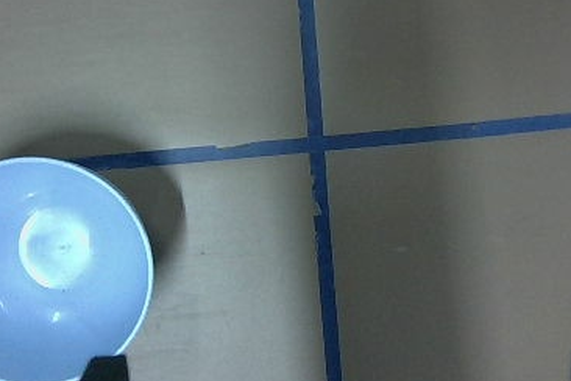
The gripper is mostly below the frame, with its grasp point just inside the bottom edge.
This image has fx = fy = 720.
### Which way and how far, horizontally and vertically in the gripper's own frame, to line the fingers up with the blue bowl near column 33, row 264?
left 18.1 cm, then down 7.9 cm

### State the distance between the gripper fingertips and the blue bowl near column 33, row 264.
approximately 36.0 cm

